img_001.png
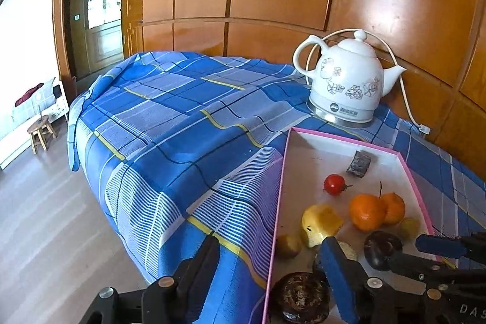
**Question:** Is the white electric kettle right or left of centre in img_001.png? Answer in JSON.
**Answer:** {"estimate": "right"}

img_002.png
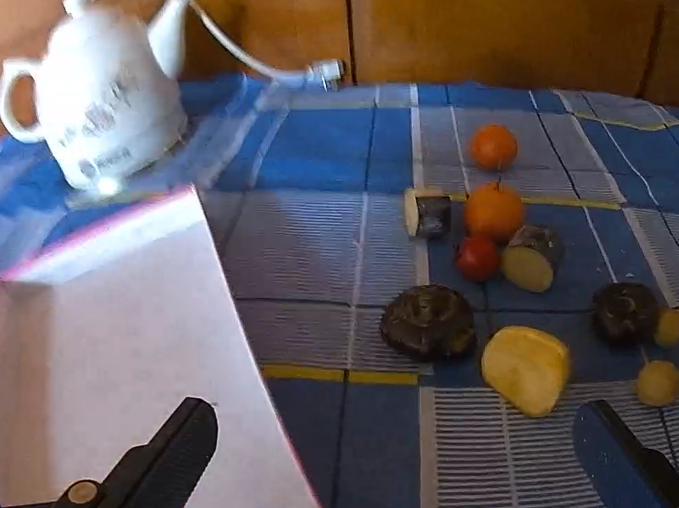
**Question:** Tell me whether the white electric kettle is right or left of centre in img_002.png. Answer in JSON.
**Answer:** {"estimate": "left"}

